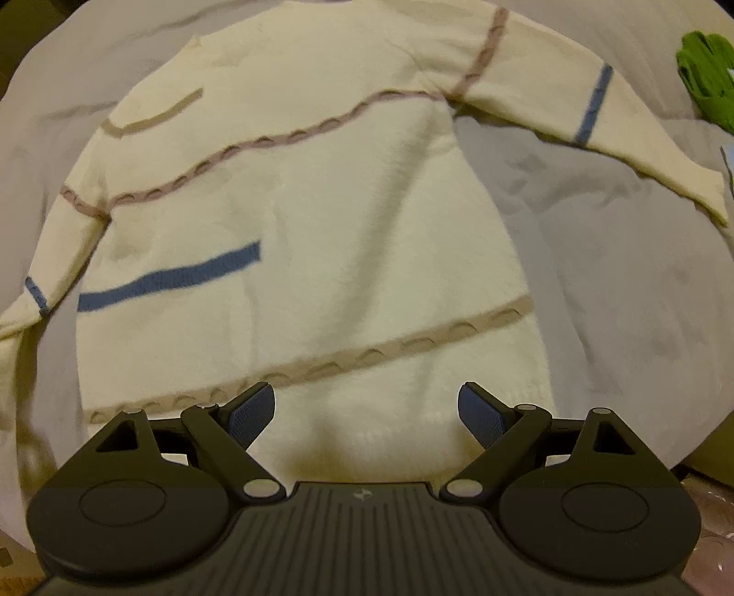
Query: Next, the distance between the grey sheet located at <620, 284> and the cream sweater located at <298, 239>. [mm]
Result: Roughly 305 millimeters.
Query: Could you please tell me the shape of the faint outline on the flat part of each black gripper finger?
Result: An oval
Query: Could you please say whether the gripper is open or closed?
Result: The gripper is open, with a wide gap between its two fingertips.
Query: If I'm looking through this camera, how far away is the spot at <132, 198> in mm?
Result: Roughly 305 millimeters.
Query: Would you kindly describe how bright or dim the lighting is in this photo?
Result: The lighting is fairly dim and uneven, with darker areas towards the corners.
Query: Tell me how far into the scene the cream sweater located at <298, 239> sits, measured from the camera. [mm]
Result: Roughly 279 millimeters.
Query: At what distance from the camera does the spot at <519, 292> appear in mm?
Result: Roughly 258 millimeters.
